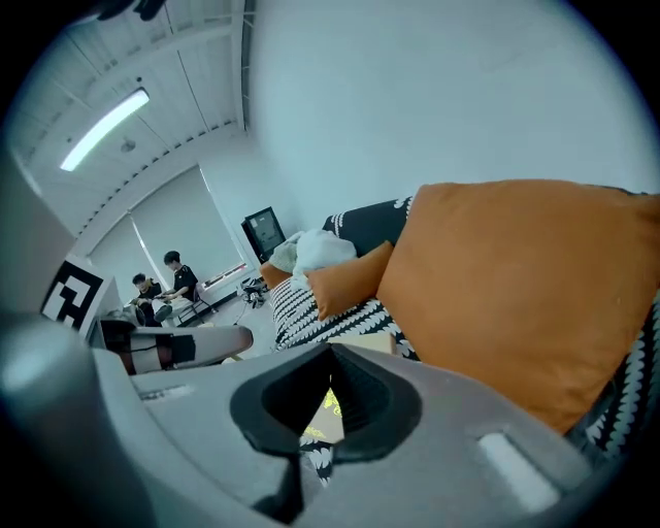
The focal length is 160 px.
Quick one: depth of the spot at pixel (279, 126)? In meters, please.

1.085 meters.

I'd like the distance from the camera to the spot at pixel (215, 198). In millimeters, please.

2161 millimeters.

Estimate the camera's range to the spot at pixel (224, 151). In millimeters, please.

2006 millimeters.

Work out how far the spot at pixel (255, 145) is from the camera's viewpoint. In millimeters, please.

2103 millimeters.

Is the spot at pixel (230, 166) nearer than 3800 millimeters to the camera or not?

Yes.

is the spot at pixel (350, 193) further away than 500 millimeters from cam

Yes.

